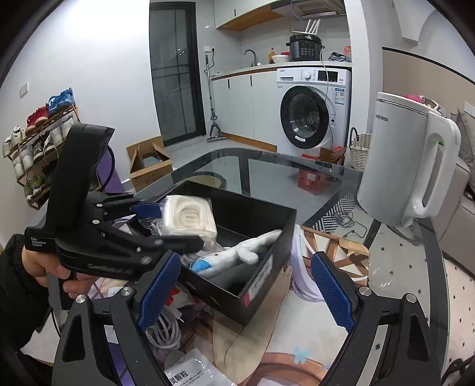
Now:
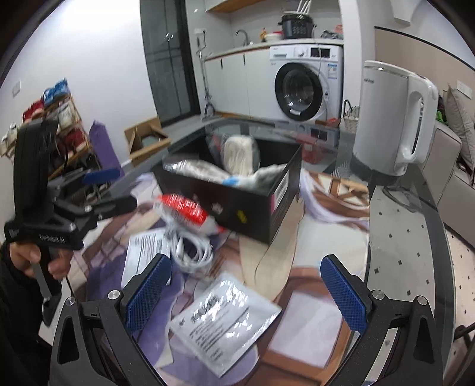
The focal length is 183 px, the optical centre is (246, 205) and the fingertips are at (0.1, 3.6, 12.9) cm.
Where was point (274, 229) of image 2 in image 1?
[251, 311]
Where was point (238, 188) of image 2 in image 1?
[208, 283]
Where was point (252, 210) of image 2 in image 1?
[225, 301]
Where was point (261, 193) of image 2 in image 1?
[232, 294]
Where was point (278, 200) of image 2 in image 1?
[254, 291]
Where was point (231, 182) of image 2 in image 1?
[203, 266]
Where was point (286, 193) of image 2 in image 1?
[270, 274]
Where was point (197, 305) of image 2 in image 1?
[166, 375]
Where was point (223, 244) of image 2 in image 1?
[197, 317]
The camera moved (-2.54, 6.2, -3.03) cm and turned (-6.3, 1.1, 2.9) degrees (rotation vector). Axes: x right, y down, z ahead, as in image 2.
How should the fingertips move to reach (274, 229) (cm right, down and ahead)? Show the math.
Same point in image 1: (251, 311)
Lens distortion: too large to triangulate
Depth by eye ≈ 20.4 cm
Right of the camera = (x − centre x) × depth ÷ focal length = (274 − 246) × 20.4 ÷ 183 = 3.1 cm
Down from the camera = (y − centre y) × depth ÷ focal length = (229 − 205) × 20.4 ÷ 183 = 2.7 cm
Offset = (right, down, depth) − fingertips = (3.1, 2.7, 20.4) − (0.1, 3.6, 12.9) = (3.0, -0.9, 7.5) cm
If I closed now, would that point be between the fingertips? no
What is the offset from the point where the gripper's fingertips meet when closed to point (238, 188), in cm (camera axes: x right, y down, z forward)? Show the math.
Same point in image 1: (208, 283)
Lens distortion: small
Corrected for the turn = (208, 283) rotated by (6.3, -1.1, -2.9) degrees = (209, 262)
Shift in y = 262 − 188 = 74 px
Pixels from centre = 262 − 205 = 57 px
Depth = (focal length × move down − pixels from centre × move ahead) ÷ shift = (183 × 6.2 − 57 × (-3.03)) ÷ 74 = (1134.6 − (-172.71)) ÷ 74 = 1307.31 ÷ 74 = 17.7 cm
Right of the camera = (x − centre x) × depth ÷ focal length = (238 − 246) × 17.7 ÷ 183 = -0.8 cm
Down from the camera = (y − centre y) × depth ÷ focal length = (188 − 205) × 17.7 ÷ 183 = -1.6 cm
Offset = (right, down, depth) − fingertips = (-0.8, -1.6, 17.7) − (0.1, 3.6, 12.9) = (-0.9, -5.2, 4.8) cm
If I closed now, would that point be between the fingertips? no
